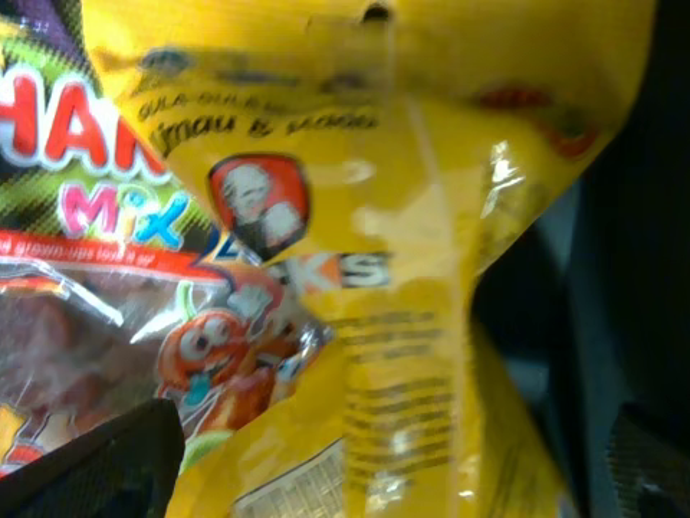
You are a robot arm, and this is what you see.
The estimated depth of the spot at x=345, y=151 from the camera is 8.0 centimetres.
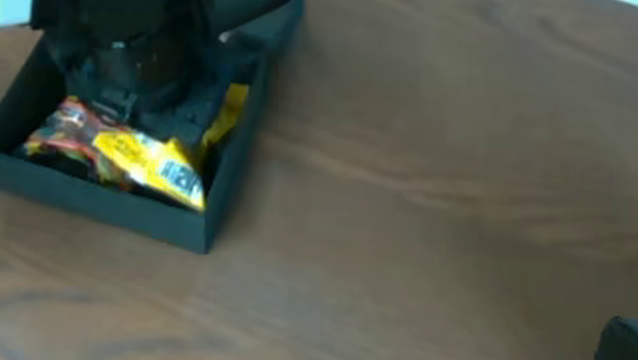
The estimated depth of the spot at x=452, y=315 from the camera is 57.7 centimetres.
